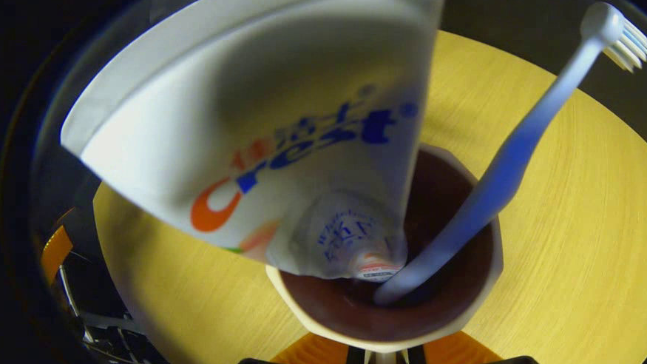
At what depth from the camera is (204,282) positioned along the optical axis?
20.6cm

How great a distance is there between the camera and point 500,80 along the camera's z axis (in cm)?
23.1

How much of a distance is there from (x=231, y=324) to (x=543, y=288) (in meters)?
0.28

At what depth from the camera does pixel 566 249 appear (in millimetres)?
117

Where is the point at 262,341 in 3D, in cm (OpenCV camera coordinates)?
(-6.5, 15.2, 16.0)

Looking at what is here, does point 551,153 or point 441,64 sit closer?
point 551,153

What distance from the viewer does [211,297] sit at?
0.20m

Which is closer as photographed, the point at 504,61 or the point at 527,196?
the point at 527,196

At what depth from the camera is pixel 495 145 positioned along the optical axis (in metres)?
0.19

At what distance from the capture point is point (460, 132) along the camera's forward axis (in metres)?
0.21

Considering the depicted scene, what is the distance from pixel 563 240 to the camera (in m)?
0.12

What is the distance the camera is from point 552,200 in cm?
14.3

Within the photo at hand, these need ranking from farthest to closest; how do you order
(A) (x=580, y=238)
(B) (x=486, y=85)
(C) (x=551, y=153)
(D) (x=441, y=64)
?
1. (D) (x=441, y=64)
2. (B) (x=486, y=85)
3. (C) (x=551, y=153)
4. (A) (x=580, y=238)

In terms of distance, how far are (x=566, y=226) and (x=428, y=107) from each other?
0.20m

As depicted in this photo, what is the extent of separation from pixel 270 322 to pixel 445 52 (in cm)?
44.4

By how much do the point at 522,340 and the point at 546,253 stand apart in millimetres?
90

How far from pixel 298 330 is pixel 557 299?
227 mm

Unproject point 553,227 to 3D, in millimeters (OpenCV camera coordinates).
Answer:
(199, 41, 132)

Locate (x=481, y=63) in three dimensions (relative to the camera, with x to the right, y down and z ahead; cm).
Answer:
(21.5, -21.4, 25.5)

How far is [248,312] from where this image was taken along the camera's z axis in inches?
6.98

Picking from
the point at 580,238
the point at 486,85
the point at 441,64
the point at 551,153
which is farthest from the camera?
the point at 441,64

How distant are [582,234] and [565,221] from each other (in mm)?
28

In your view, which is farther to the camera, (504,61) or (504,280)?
(504,61)
